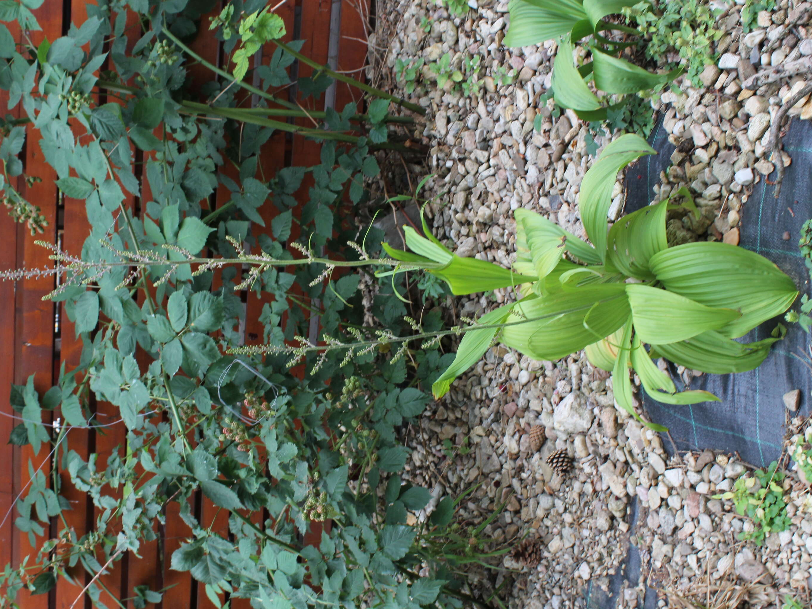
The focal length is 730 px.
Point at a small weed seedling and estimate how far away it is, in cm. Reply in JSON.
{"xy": [761, 502], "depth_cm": 133.3}
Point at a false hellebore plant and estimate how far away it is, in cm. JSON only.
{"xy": [617, 291], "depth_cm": 130.9}
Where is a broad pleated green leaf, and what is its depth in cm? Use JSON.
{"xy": [727, 282], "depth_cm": 123.2}
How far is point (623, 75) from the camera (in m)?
1.37
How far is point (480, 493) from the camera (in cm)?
196.3
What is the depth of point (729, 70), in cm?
137.6
